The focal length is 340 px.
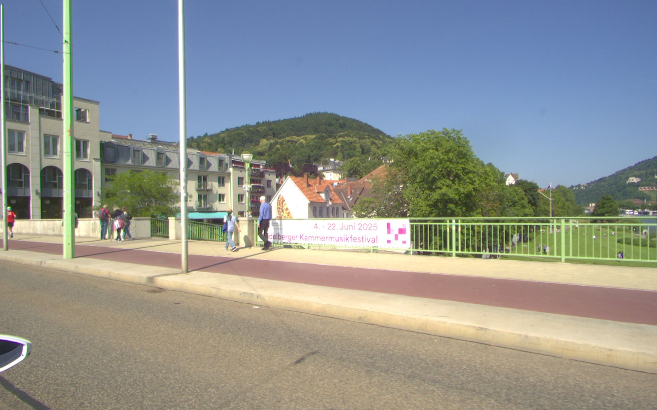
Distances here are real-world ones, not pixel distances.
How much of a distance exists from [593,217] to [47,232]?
29422 mm

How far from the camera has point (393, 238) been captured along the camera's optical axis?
10.1 meters

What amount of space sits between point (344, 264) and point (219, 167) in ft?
163

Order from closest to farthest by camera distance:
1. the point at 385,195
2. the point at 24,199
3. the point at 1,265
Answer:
the point at 1,265 < the point at 385,195 < the point at 24,199

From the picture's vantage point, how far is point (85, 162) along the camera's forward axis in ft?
129

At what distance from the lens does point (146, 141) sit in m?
61.8

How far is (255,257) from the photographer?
10035 millimetres

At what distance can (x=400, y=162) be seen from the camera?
36393 millimetres

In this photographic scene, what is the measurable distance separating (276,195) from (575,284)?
48965 millimetres

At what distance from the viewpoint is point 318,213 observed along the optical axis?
52.8m

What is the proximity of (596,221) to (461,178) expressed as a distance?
22.7 m

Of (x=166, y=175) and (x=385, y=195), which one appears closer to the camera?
(x=385, y=195)

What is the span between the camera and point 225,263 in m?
8.87

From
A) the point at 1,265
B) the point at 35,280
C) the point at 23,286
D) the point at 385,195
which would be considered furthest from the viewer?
the point at 385,195

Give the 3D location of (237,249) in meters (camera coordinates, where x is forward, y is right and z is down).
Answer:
(12.03, -3.27, 1.32)

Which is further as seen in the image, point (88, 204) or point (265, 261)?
point (88, 204)

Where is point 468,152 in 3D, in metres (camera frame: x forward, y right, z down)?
(30.12, 12.52, -5.04)

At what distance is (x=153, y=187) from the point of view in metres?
37.5

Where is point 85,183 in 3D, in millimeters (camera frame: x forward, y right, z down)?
(39706, -28788, -3176)

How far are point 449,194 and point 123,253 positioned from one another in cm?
2318

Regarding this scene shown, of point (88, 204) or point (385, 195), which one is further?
point (88, 204)

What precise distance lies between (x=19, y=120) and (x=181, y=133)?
39.8m

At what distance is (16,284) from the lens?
7637 mm
